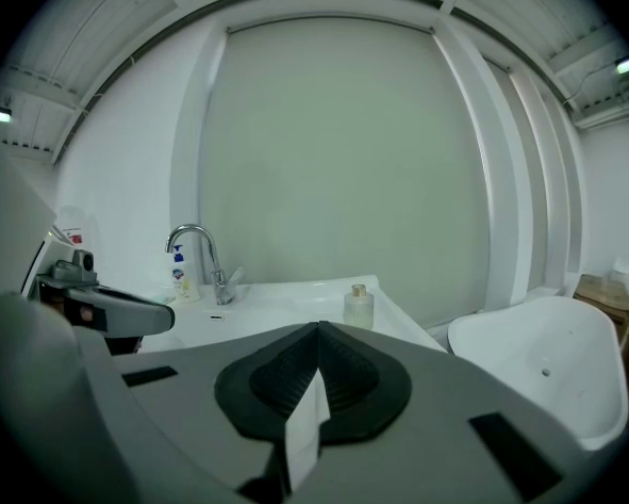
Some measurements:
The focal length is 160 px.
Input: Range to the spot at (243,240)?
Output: ~66.5 cm
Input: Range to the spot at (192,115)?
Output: ~52.5 cm
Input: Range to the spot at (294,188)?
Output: ~63.3 cm
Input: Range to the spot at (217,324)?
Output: ~43.7 cm
